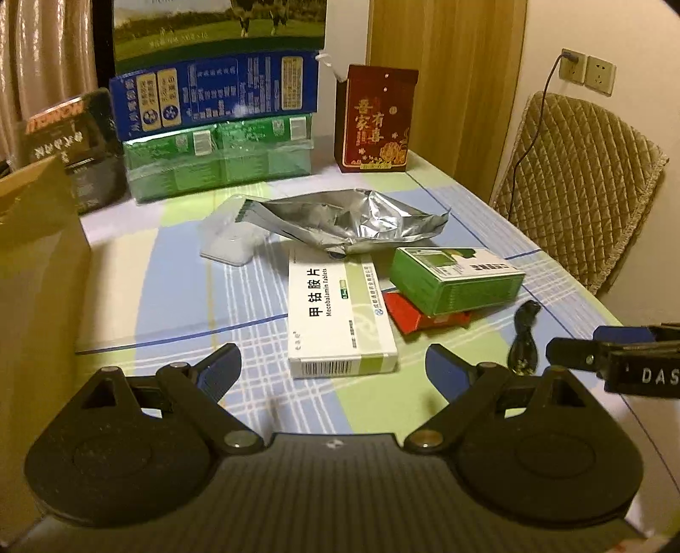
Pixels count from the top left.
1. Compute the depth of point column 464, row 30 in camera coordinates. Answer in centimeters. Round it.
55
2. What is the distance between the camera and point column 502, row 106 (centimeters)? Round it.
74
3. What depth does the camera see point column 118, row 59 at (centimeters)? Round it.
26
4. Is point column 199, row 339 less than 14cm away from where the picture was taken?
No
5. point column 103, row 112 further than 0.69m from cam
No
